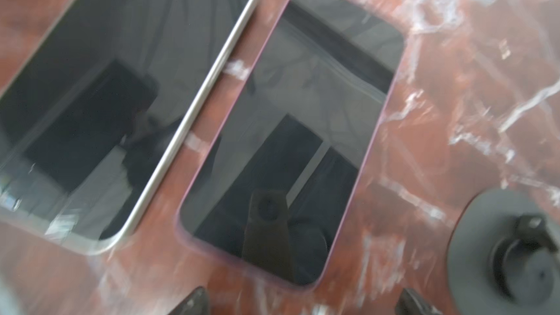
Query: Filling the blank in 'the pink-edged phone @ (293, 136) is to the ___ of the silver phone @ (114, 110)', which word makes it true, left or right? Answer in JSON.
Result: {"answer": "right"}
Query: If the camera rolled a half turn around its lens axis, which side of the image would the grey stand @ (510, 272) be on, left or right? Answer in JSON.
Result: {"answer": "left"}
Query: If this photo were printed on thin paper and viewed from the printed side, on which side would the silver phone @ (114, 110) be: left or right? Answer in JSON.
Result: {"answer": "left"}
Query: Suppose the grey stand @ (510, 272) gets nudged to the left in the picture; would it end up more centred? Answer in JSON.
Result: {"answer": "yes"}
